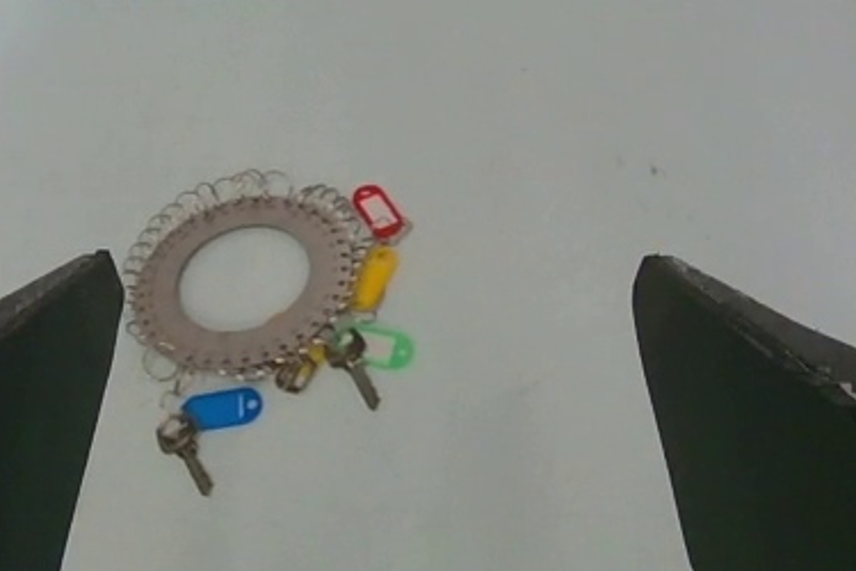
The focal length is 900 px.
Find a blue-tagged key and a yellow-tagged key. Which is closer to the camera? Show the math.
Blue-tagged key: at (217, 407), depth ≈ 50.8 cm
Yellow-tagged key: at (380, 268), depth ≈ 55.9 cm
Compare the depths: 50.8 < 55.9
Closer to the camera: blue-tagged key
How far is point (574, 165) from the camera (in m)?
0.598
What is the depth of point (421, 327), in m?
0.530
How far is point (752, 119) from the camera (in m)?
0.605
